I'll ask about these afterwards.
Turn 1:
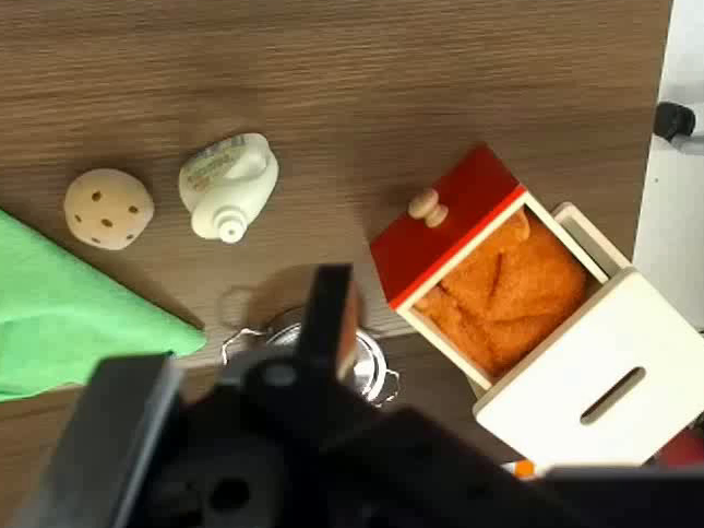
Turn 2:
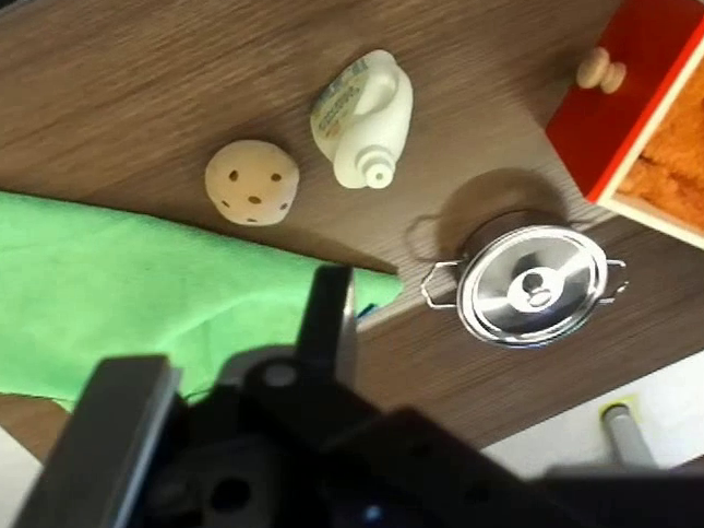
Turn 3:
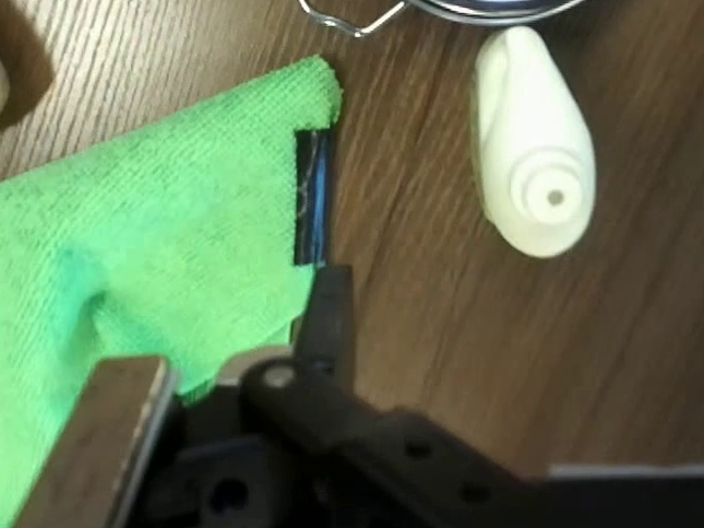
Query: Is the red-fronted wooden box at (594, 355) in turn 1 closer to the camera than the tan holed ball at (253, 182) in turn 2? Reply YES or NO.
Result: NO
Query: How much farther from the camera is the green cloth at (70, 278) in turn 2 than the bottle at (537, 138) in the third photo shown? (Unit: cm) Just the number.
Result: 25.2
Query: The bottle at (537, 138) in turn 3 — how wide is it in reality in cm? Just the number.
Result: 3.4
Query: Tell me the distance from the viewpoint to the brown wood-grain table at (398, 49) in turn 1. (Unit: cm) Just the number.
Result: 52.4
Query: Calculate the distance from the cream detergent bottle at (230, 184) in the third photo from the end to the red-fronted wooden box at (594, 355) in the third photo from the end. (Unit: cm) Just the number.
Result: 25.4
